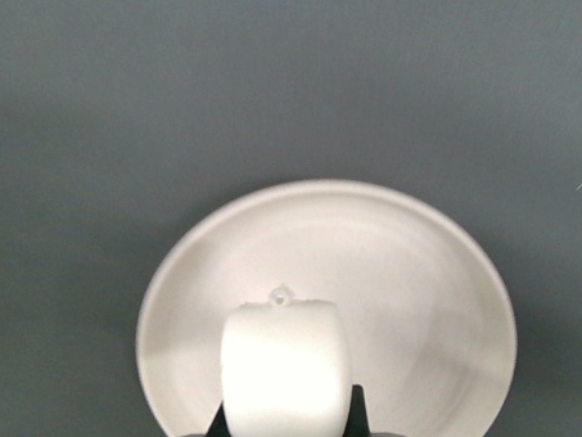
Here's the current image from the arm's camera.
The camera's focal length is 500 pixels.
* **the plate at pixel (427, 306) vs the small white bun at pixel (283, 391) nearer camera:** the small white bun
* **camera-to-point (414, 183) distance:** 25.7 cm
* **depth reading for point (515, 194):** 25.5 cm
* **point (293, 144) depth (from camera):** 25.5 cm
